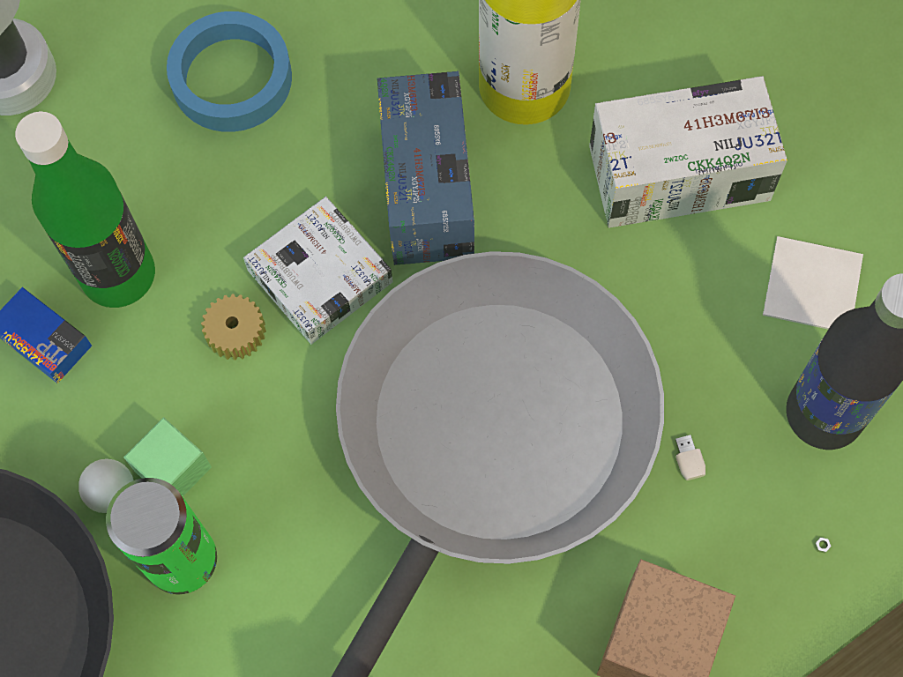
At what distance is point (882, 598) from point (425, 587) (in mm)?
331

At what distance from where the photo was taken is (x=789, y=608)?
1.100 meters

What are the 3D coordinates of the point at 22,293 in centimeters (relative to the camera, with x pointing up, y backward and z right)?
(3.5, -117.2, -33.0)

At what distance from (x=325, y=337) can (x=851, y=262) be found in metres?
0.415

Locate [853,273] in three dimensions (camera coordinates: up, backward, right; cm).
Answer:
(5.1, -118.9, 31.4)

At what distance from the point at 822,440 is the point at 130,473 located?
1.675ft

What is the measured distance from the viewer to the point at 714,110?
1.164 m

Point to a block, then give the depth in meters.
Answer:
[168,457], 1.105 meters

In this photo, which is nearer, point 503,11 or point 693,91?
point 503,11

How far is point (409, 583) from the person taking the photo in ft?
3.483

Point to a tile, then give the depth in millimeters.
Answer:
(811,283), 1186 millimeters

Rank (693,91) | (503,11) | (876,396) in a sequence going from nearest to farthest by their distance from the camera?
(876,396) → (503,11) → (693,91)

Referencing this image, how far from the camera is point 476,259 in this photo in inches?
45.45

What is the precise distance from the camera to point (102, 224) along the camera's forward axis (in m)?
1.068

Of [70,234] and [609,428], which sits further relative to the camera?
[609,428]

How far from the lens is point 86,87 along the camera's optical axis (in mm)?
1262

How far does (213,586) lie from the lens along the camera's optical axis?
1112 mm

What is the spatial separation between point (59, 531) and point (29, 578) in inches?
1.69

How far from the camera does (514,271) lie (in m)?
1.162
